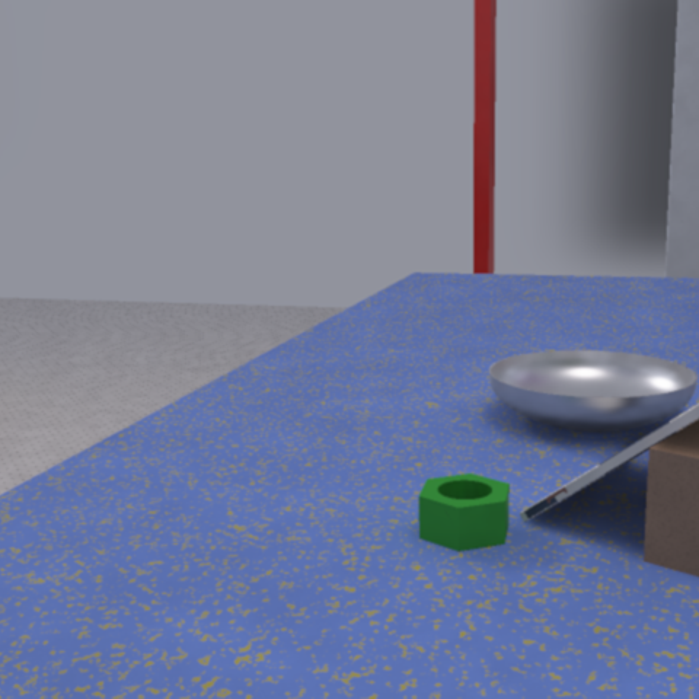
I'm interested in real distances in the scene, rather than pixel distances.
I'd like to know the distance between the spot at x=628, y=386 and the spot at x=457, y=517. ~27 cm
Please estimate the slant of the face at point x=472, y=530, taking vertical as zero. ~0 deg
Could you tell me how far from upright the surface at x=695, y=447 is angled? ~90 deg
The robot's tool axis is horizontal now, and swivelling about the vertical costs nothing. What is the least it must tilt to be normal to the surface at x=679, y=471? ~0 deg
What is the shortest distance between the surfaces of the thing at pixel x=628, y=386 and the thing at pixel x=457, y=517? ~11 cm
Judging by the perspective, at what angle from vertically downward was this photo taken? ~78 deg
